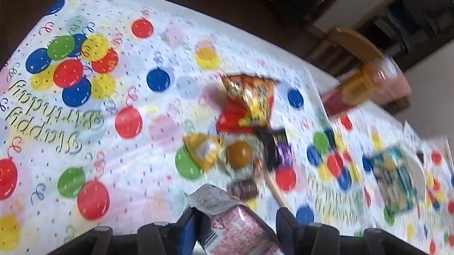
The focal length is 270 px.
is a 23 millimetres opening between the fingers too small for the brown ball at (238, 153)?
Options: No | Yes
Answer: Yes
Going by the picture alone, is the pink-and-white snack packet up or down from the brown ball? One word.
Options: up | down
Answer: down
To reach where the pink-and-white snack packet sits, must the brown ball move closer to the camera or farther from the camera?
Options: closer | farther
Answer: closer
